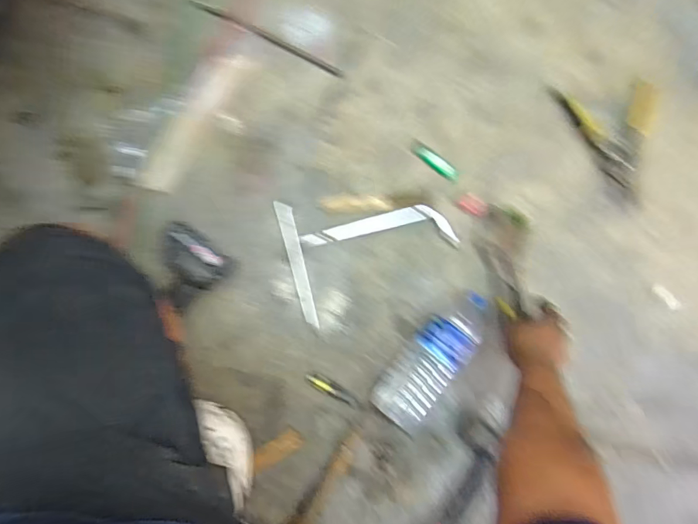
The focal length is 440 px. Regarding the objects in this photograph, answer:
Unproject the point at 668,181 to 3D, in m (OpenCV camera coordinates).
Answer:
(0.701, -0.177, 1.027)

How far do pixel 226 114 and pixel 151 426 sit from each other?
549mm

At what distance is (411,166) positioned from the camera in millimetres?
801

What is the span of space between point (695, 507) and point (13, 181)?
135.7 centimetres

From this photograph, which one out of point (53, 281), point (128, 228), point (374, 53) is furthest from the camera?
point (374, 53)

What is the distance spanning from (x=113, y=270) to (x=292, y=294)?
346 mm

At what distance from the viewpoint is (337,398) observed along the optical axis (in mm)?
755

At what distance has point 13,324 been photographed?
390mm

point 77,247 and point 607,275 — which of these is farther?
point 607,275

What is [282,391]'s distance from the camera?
2.463ft

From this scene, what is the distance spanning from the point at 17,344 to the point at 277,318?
0.416m

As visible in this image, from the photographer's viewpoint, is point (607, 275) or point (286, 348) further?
point (607, 275)

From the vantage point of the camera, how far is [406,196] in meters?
0.797

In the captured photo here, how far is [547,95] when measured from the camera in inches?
32.52

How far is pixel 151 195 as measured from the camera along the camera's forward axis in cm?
72.8

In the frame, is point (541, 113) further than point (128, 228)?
Yes

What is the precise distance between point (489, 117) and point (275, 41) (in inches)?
16.04

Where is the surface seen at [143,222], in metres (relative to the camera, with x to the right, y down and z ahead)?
(-0.347, -0.067, 0.723)

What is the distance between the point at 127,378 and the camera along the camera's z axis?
16.64 inches

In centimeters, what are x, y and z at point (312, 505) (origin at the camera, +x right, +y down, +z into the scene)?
(-6.4, 41.7, 74.6)

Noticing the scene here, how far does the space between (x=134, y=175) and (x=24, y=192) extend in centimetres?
18.8

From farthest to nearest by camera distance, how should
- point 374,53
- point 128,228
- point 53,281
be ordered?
point 374,53
point 128,228
point 53,281

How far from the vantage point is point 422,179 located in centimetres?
80.0
